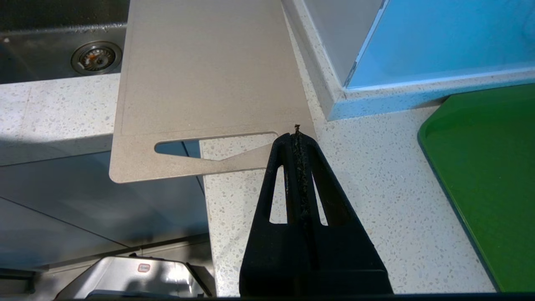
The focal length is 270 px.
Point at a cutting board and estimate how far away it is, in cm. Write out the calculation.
Position in the image: (210, 86)
Endpoints: (119, 91), (303, 91)
Span in the image = 303 - 119 = 184 px
Real span ≈ 23.4 cm
Distance = focal length · real span / span in the image = 270 · 23.4 / 184 = 34.3 cm
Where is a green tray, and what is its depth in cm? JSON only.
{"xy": [476, 135], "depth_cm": 34.9}
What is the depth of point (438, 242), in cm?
27.5
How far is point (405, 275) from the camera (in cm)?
25.6
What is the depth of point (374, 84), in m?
0.313
